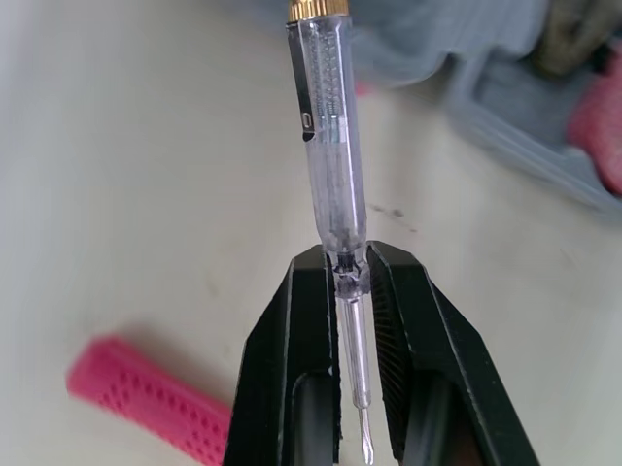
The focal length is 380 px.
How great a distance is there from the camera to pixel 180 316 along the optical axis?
135 millimetres

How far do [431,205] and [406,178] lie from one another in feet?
0.048

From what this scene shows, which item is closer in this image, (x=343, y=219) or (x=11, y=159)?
(x=343, y=219)

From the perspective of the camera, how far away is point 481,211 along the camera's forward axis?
0.146 metres

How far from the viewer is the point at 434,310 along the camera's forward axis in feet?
0.223

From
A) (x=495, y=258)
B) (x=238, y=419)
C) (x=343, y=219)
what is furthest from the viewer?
(x=495, y=258)

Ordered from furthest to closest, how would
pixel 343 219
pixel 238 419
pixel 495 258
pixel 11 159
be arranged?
pixel 495 258 → pixel 11 159 → pixel 343 219 → pixel 238 419

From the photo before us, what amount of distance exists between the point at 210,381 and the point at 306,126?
0.332 ft

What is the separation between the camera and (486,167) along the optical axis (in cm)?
14.4

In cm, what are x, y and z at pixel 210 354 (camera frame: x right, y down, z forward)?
(-3.8, 4.4, 13.8)

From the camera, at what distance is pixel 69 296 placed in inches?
5.01

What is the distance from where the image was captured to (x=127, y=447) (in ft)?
0.443

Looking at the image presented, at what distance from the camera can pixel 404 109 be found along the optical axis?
0.447 ft

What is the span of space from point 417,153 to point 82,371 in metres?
0.141

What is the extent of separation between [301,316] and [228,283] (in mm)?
76

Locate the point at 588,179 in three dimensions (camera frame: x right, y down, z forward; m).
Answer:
(0.100, -0.020, 0.136)

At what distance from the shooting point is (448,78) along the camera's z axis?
132mm

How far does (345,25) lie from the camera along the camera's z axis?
7.9 cm

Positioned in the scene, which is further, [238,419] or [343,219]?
[343,219]

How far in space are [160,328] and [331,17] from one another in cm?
11.3

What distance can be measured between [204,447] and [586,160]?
174 mm

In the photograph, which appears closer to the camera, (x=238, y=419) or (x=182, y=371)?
(x=238, y=419)

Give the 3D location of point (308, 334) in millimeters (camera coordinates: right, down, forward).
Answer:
(-1, 17, 63)
